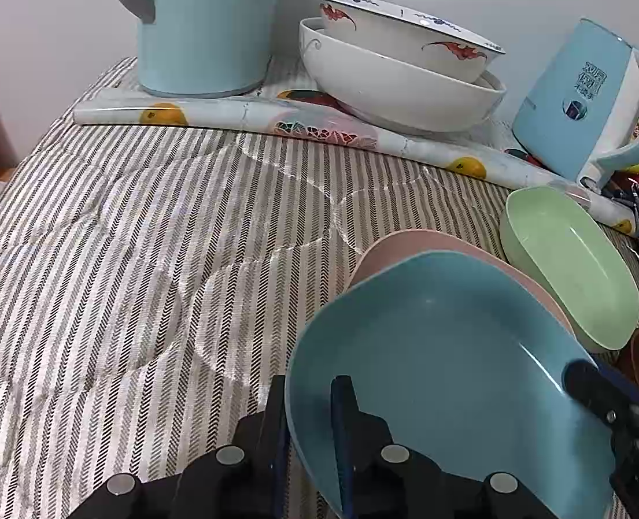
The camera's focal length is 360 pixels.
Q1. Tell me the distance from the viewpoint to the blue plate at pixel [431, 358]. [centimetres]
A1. 15.1

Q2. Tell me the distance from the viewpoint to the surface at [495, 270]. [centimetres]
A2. 16.4

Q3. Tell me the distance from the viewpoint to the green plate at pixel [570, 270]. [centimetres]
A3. 25.0

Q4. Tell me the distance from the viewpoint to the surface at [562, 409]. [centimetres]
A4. 13.3

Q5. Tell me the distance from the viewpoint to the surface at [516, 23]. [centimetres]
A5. 33.2

